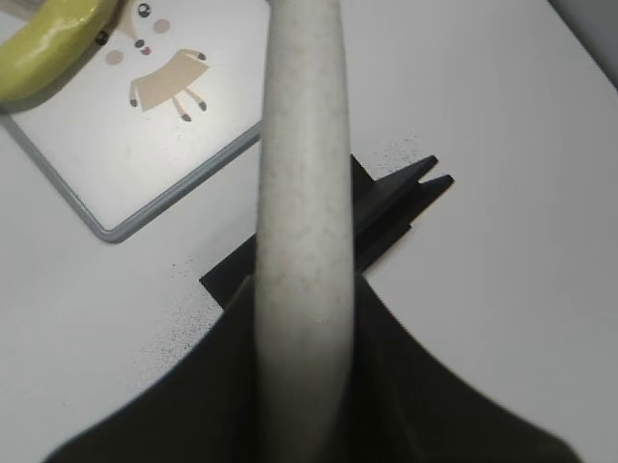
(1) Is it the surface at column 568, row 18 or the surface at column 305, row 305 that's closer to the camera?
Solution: surface at column 305, row 305
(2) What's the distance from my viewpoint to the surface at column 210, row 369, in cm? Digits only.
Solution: 7.8
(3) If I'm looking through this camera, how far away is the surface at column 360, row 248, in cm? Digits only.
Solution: 25.6
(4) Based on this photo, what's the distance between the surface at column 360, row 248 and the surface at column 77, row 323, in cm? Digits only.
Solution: 21.7
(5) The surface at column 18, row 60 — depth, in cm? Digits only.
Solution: 31.0
